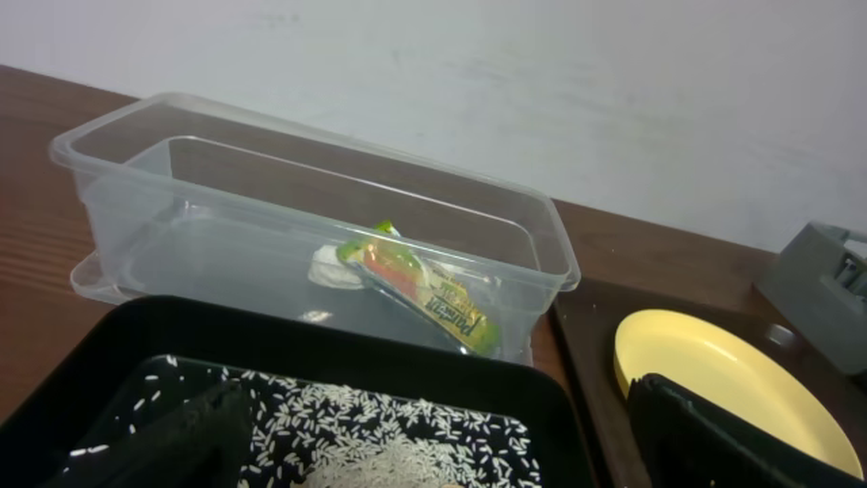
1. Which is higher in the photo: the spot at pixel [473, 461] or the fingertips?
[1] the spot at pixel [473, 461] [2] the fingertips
2
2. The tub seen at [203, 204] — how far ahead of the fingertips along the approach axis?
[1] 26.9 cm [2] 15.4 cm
2
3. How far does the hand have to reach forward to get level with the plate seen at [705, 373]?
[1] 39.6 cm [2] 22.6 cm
2
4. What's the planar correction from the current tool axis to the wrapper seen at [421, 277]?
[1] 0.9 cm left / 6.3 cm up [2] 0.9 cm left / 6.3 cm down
2
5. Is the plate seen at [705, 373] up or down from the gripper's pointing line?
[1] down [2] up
1
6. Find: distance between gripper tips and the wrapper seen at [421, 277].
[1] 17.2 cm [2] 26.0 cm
1
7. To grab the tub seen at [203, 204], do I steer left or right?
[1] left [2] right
1
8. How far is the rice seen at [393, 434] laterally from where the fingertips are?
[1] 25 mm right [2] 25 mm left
2
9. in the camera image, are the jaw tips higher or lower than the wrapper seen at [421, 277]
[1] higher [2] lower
2
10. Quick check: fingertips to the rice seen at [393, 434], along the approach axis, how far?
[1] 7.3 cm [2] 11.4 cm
2
